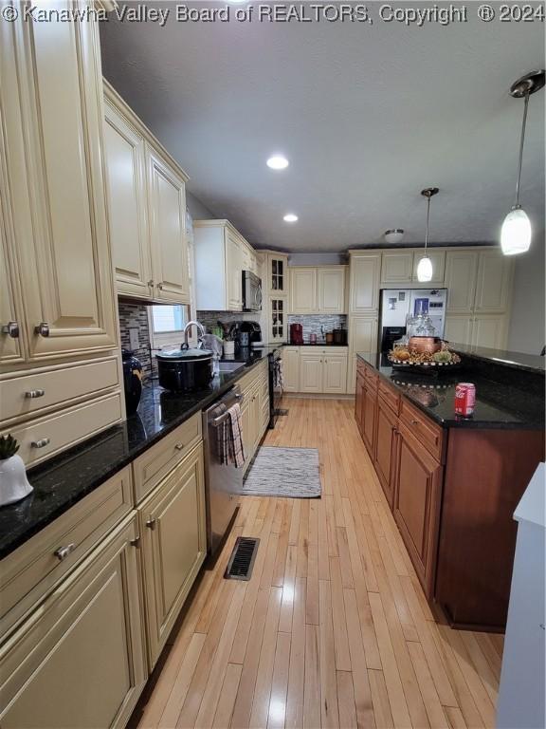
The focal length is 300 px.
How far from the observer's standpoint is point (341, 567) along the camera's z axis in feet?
5.38

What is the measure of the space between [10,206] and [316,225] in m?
3.51

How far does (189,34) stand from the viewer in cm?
123

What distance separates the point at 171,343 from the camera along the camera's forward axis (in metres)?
2.44

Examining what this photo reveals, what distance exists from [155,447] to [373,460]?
7.10 feet

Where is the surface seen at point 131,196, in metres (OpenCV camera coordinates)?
(-0.65, -0.77, 1.35)

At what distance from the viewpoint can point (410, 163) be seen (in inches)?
89.7

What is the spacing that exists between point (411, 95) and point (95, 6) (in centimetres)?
146

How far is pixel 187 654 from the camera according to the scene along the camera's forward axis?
1.20m

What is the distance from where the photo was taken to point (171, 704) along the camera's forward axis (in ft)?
3.41

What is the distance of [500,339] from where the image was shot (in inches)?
181

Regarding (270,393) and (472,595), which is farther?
(270,393)

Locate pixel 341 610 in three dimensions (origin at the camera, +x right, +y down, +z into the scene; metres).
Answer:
(0.32, 1.15, 1.38)

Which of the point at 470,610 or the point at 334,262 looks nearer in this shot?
the point at 470,610

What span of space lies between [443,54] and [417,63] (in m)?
0.10

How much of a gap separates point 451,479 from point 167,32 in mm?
2212

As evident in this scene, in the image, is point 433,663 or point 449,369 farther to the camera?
point 449,369

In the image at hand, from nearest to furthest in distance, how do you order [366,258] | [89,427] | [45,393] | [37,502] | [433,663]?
[37,502], [45,393], [89,427], [433,663], [366,258]

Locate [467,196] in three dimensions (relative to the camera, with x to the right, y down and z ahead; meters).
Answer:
(1.90, -1.64, 2.88)

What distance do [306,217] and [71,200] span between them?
3010 mm

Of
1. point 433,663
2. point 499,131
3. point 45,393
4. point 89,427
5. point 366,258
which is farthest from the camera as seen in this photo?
point 366,258

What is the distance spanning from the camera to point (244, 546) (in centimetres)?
179

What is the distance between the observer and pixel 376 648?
4.01 feet
